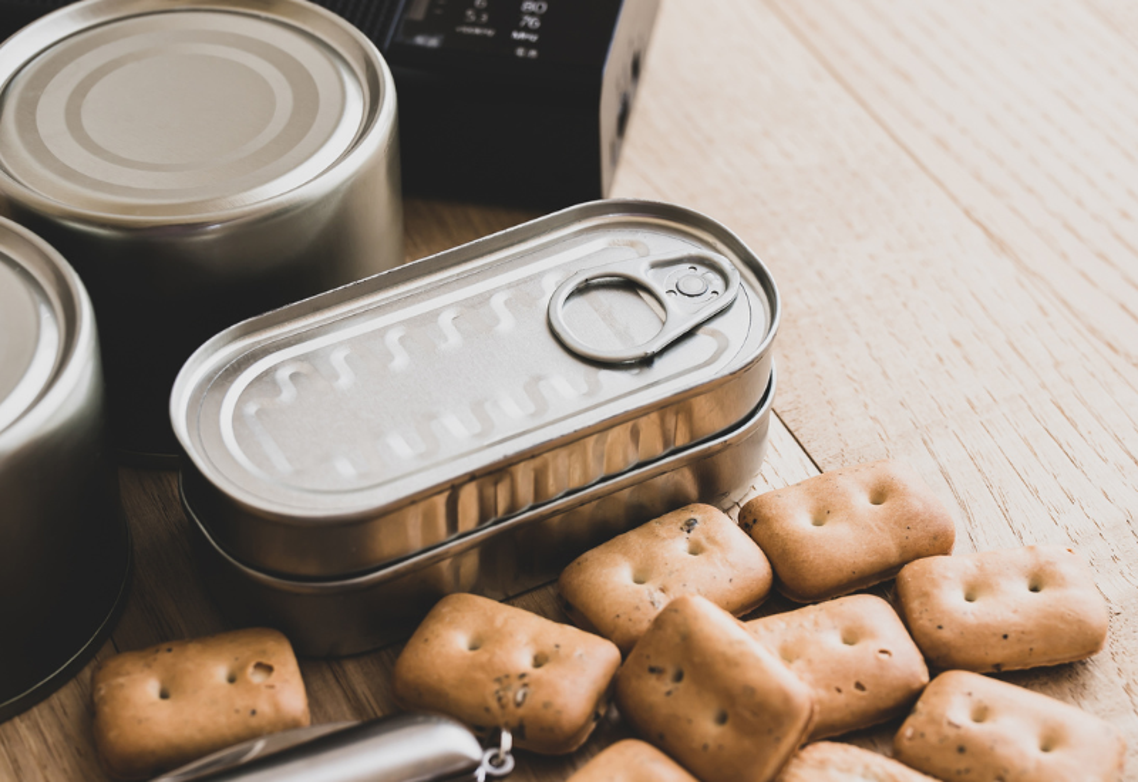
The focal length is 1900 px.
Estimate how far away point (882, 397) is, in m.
0.36
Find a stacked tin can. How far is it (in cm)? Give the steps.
Location: (474, 418)
Opposite edges: (197, 525), (777, 299)
Span in pixels = sqrt((777 - 197)^2 + (525 - 299)^2) = 622 px
Actual span ≈ 10.3 cm
Depth = focal length * actual span / span in pixels = 1900 * 10.3 / 622 = 31.5 cm
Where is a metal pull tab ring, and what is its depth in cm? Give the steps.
Location: (672, 299)
Opposite edges: (549, 327), (738, 277)
Span in pixels = sqrt((738 - 549)^2 + (327 - 277)^2) = 196 px
Actual span ≈ 3.4 cm
Depth = focal length * actual span / span in pixels = 1900 * 3.4 / 196 = 33.0 cm
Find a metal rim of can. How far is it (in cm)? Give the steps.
Location: (426, 268)
Opposite edges: (178, 434), (746, 246)
Span in pixels = sqrt((746 - 178)^2 + (434 - 246)^2) = 598 px
Actual span ≈ 10.1 cm
Depth = focal length * actual span / span in pixels = 1900 * 10.1 / 598 = 32.1 cm
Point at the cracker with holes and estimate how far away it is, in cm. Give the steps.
Location: (507, 671)
Opposite edges: (404, 649), (606, 697)
Span in pixels = sqrt((606 - 404)^2 + (697 - 649)^2) = 208 px
Actual span ≈ 3.3 cm
Depth = focal length * actual span / span in pixels = 1900 * 3.3 / 208 = 30.1 cm
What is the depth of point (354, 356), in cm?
31.7
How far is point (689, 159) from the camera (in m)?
0.42
